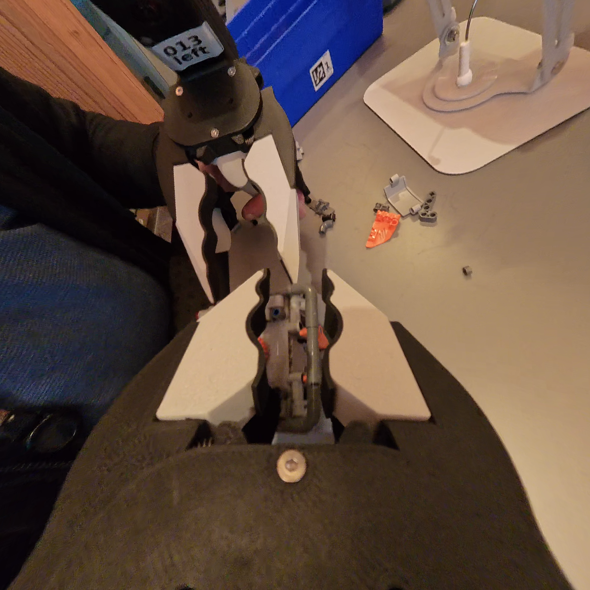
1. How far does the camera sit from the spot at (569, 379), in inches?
6.5 inches
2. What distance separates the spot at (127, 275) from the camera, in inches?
10.9 inches
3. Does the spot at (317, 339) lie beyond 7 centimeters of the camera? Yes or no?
yes
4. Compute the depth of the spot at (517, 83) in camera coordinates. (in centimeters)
25.6 centimeters
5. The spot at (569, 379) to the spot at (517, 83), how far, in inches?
11.6 inches
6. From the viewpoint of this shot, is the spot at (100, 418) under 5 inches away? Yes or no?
no
